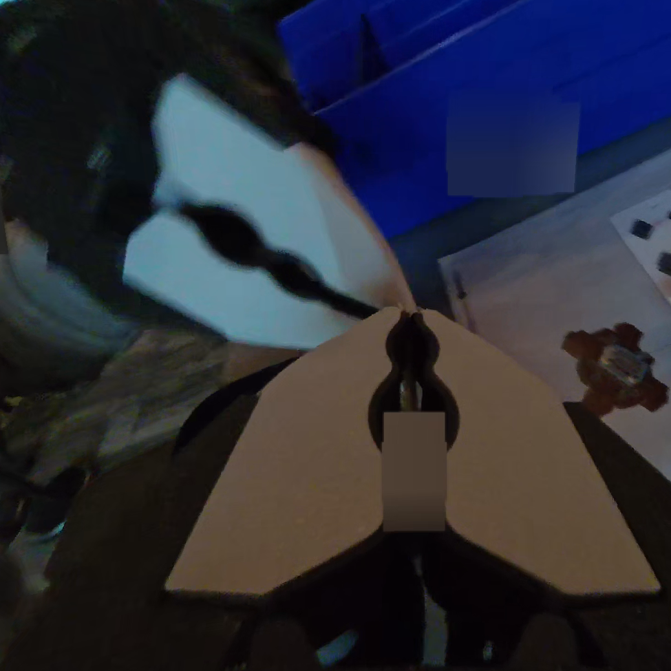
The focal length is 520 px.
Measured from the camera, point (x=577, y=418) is 8.4 cm away.
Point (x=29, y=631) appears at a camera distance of 6.6 cm.
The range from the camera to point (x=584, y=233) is 26.4 cm.
